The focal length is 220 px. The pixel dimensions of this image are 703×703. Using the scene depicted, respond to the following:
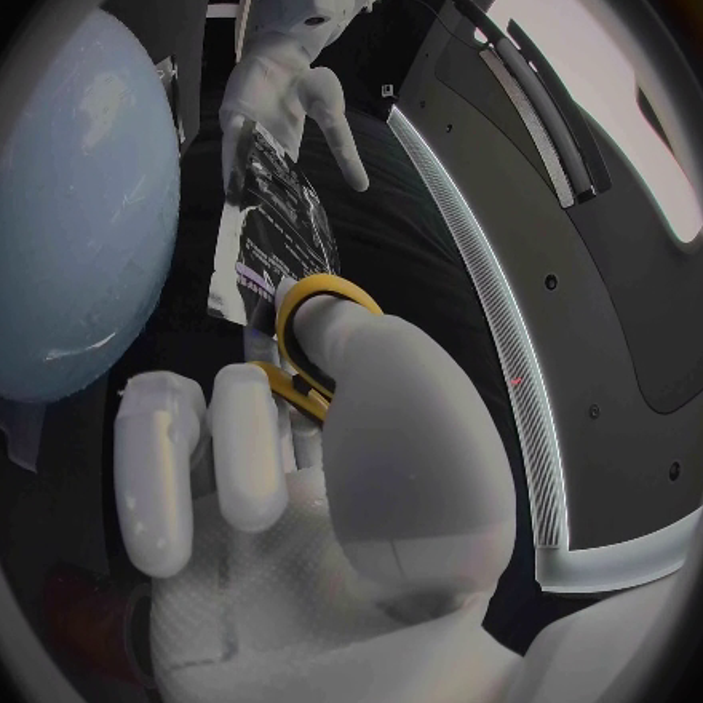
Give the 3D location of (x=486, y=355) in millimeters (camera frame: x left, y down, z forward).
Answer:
(-846, 13, 1209)

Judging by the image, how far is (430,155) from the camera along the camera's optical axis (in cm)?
168.8

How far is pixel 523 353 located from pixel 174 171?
5.115 feet

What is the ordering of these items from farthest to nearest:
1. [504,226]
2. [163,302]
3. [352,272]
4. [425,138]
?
[425,138] > [504,226] > [352,272] > [163,302]

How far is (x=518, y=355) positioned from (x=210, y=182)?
184.3 cm

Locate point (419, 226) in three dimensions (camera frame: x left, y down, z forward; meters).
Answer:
(-0.485, -0.709, 1.399)

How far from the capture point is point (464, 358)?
1.095 metres

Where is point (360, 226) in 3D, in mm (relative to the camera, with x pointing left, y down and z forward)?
(-52, -533, 1077)

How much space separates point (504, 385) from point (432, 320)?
638 mm

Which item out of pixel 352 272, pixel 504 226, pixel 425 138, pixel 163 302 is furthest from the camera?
pixel 425 138

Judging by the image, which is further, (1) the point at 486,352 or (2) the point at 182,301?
(1) the point at 486,352

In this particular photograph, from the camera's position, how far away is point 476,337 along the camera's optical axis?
122.5cm

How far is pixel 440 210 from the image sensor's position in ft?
5.455

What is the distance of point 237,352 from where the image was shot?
569mm

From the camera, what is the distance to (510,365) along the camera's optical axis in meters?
1.184

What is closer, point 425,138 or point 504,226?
point 504,226

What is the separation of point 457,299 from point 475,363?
0.352 m

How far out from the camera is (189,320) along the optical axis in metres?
0.532

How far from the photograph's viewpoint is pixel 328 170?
1157mm

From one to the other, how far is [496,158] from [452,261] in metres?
0.744

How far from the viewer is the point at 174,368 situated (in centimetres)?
47.2

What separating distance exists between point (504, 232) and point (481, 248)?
0.196 metres

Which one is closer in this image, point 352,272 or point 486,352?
point 352,272
